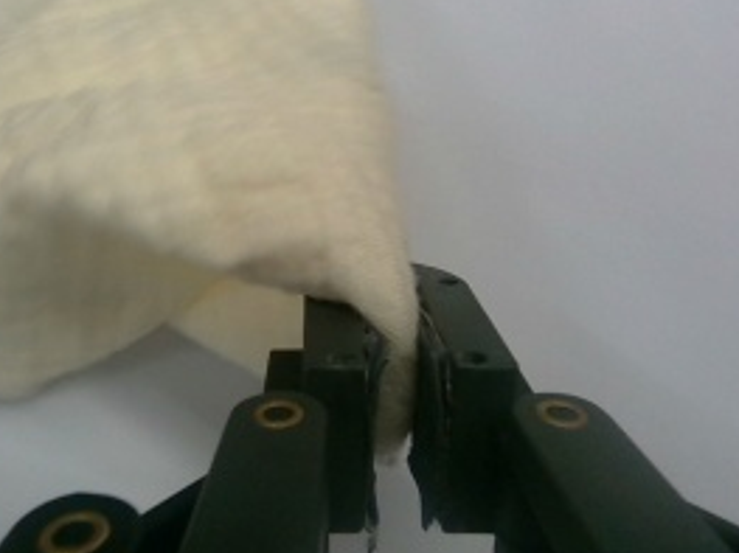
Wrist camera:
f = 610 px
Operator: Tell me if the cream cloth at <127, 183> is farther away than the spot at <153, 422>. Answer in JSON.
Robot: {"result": false}
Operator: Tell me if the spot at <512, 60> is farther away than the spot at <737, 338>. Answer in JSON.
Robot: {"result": true}
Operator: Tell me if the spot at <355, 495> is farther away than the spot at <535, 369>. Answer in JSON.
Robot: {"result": false}
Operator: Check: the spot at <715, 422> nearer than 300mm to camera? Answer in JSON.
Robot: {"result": true}
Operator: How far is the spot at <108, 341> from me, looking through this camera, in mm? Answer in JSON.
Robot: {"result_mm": 135}
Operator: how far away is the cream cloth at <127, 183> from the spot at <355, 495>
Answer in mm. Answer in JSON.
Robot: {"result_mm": 60}
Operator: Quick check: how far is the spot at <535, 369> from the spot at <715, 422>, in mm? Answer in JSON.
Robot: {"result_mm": 38}
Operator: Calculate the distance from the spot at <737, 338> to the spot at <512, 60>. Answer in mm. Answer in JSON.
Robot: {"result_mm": 100}
